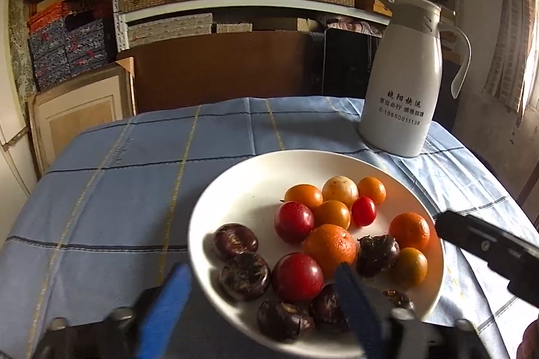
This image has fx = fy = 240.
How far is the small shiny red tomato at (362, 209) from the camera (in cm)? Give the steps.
Real size ≈ 3.2 cm
Edges: (358, 197), (367, 226)
Apparent size = √((367 - 358)² + (226 - 197)²) = 30 px
Depth = focal length × real size / apparent size = 240 × 3.2 / 30 = 25.6 cm
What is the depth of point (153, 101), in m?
0.972
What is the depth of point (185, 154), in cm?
37.0
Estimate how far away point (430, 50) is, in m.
0.263
